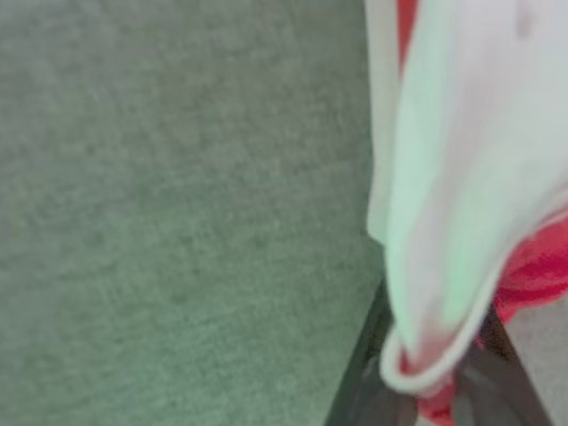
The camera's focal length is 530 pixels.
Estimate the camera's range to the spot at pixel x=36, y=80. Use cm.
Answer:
The camera is 9.2 centimeters from the spot at pixel x=36, y=80.
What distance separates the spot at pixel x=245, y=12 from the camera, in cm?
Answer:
It's roughly 8.5 centimeters from the lens.
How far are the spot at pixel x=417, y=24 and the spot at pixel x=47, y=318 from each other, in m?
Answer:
The distance is about 0.081 meters.
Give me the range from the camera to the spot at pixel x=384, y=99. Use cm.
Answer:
Close to 8.3 centimeters.
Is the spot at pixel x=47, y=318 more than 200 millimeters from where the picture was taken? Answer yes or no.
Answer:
No.
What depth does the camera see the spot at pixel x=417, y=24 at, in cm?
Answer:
It's roughly 7.7 centimeters from the lens.
